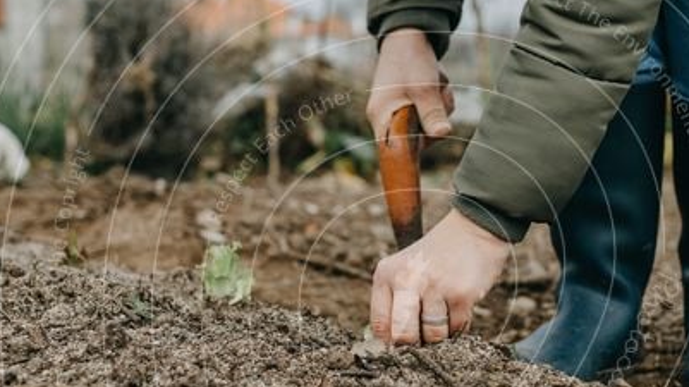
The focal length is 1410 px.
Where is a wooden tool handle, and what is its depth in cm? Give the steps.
Pixel: (402, 174)
Edge pixels: (401, 109), (404, 246)
Size in pixels = sqrt((404 - 401)^2 + (246 - 109)^2) = 137 px
True size: about 13.9 cm
Depth = focal length * true size / size in pixels = 1410 * 13.9 / 137 = 143.1 cm
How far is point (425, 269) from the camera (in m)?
1.22
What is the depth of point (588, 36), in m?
1.17
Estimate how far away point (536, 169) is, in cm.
118.6
